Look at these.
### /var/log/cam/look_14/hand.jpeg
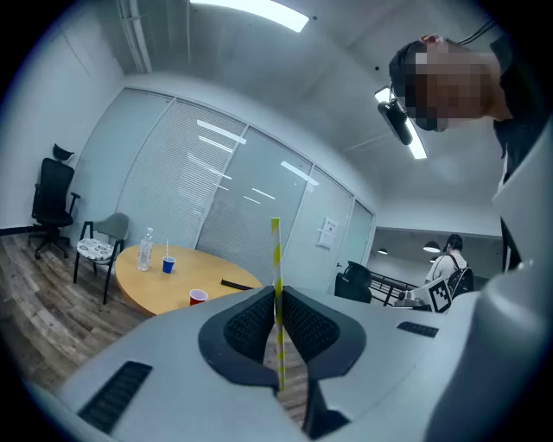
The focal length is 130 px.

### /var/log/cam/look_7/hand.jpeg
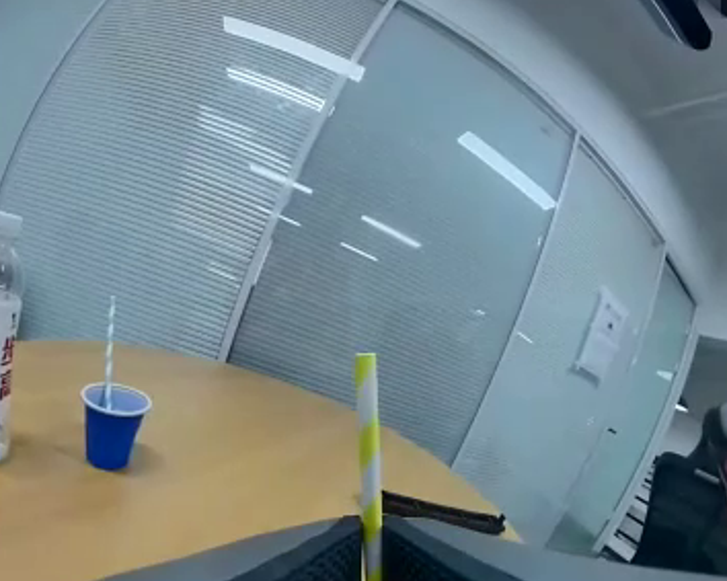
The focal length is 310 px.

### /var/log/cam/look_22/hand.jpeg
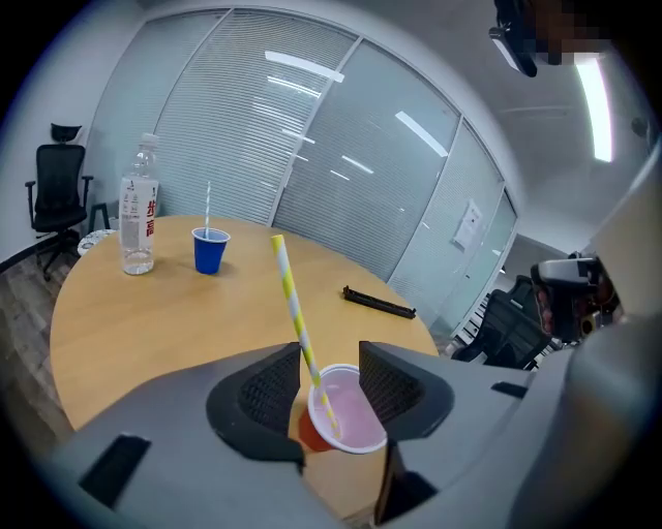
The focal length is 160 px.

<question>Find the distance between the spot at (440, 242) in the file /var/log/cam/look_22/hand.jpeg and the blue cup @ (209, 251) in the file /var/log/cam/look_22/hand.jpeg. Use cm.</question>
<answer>Approximately 167 cm</answer>
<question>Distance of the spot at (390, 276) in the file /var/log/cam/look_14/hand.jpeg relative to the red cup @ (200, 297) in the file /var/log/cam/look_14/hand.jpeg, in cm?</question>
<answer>Approximately 691 cm</answer>
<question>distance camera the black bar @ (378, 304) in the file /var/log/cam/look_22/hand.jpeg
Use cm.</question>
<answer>Approximately 44 cm</answer>
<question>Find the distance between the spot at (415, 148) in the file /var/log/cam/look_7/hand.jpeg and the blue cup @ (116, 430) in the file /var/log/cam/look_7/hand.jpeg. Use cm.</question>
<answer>Approximately 125 cm</answer>
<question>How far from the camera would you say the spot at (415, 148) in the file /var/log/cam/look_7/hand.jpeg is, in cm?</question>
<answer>Approximately 119 cm</answer>
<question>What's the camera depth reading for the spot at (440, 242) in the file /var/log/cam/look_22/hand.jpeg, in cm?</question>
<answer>Approximately 131 cm</answer>
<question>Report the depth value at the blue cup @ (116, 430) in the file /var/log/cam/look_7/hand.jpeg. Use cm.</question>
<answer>Approximately 24 cm</answer>
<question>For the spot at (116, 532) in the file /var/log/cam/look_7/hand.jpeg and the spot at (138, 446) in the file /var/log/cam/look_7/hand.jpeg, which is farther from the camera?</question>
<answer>The spot at (138, 446) in the file /var/log/cam/look_7/hand.jpeg</answer>
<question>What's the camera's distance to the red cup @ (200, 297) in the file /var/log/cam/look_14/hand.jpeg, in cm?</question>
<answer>Approximately 46 cm</answer>
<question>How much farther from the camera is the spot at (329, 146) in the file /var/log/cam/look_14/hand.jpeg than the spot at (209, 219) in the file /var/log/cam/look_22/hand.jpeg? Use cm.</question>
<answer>145 cm</answer>
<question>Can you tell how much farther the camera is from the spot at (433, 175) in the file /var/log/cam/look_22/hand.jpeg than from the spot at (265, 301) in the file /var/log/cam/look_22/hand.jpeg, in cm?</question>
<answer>Approximately 76 cm</answer>
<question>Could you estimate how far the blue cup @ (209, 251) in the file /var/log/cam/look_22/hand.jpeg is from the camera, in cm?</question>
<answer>Approximately 25 cm</answer>
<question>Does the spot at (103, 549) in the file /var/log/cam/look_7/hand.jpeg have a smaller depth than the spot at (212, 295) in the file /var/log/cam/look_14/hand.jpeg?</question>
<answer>Yes</answer>
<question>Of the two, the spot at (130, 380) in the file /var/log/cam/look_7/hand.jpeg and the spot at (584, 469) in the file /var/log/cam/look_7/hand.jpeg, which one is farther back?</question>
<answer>The spot at (584, 469) in the file /var/log/cam/look_7/hand.jpeg</answer>
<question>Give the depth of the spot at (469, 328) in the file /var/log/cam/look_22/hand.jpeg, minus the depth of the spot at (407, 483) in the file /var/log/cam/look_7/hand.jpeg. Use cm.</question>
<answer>143 cm</answer>
